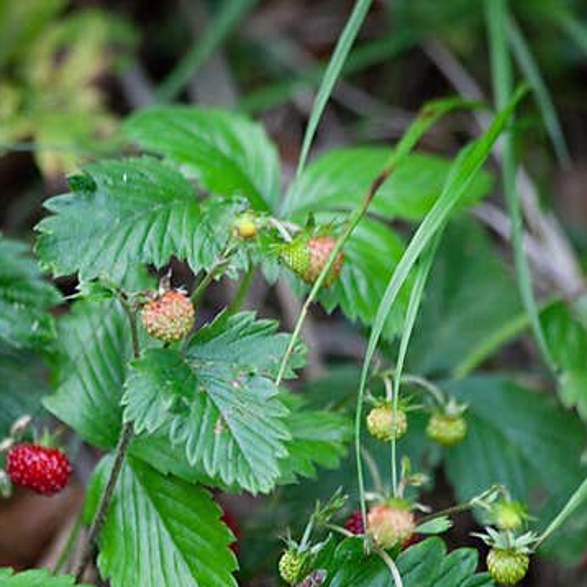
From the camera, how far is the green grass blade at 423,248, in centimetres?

30.8 centimeters

